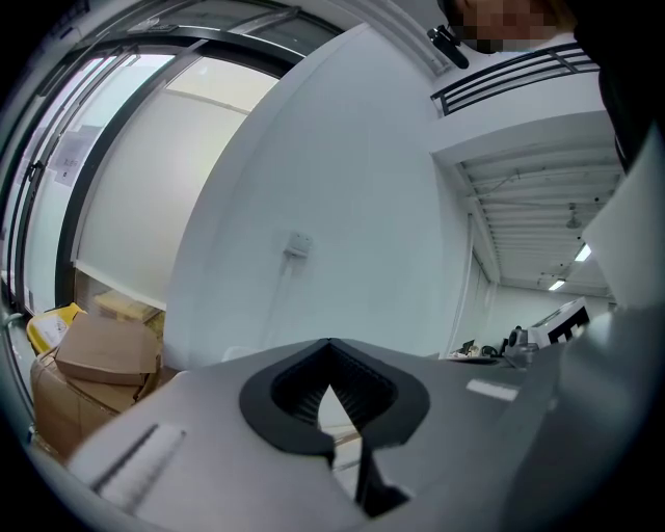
what is distance of the surface at (363, 230) to the camera
(1) 718 mm
(2) 1185 mm
(1)
Depth to the surface at (239, 139), please.
(1) 427 mm
(2) 683 mm
(1)
How far off is the surface at (407, 260) from whoever took this picture?
(1) 898 mm
(2) 1273 mm
(1)
In terms of distance to the camera, which is greater: the surface at (390, 314) or the surface at (251, 342)?
(1) the surface at (390, 314)
(2) the surface at (251, 342)
(1)
depth of the surface at (363, 238)
(1) 720 mm
(2) 1395 mm
(3) 372 mm
(1)
